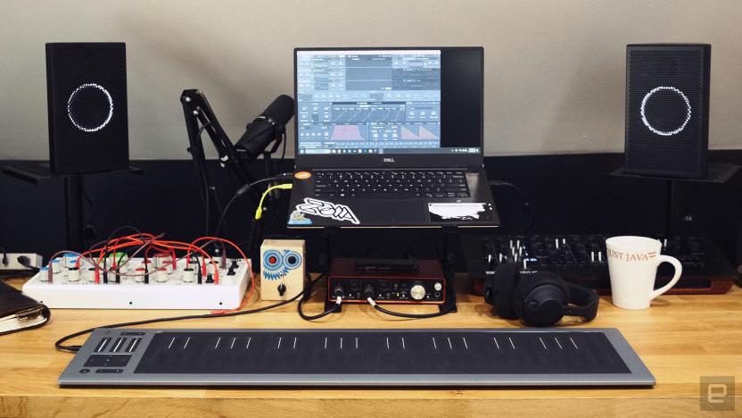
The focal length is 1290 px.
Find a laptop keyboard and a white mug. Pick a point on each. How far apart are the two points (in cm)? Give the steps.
Laptop keyboard: at (391, 184), depth: about 226.3 cm
White mug: at (637, 271), depth: about 214.5 cm
Gap across the image: about 43.3 cm
Depth gap = 226.3 - 214.5 = 11.8 cm
Straight-line distance = sqrt(gap across the image^2 + depth gap^2) = sqrt(43.3^2 + 11.8^2) = 44.9 cm
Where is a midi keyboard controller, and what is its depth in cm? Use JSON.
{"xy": [358, 359], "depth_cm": 193.4}
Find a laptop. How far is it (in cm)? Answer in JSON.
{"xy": [389, 138], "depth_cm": 230.2}
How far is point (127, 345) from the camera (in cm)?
198.0
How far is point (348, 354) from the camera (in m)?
1.953
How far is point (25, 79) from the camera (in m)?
2.466
